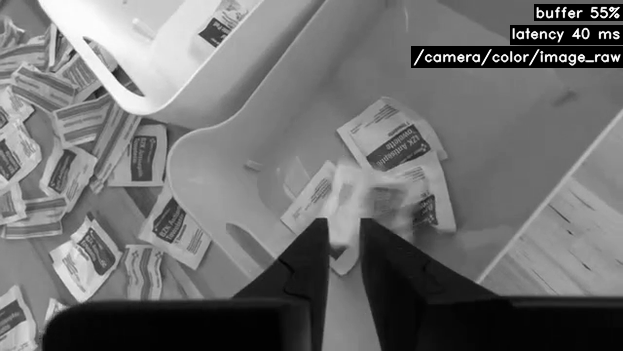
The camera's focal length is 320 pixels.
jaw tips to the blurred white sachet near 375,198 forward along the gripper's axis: 0.079 metres
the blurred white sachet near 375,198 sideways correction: 0.024 metres right
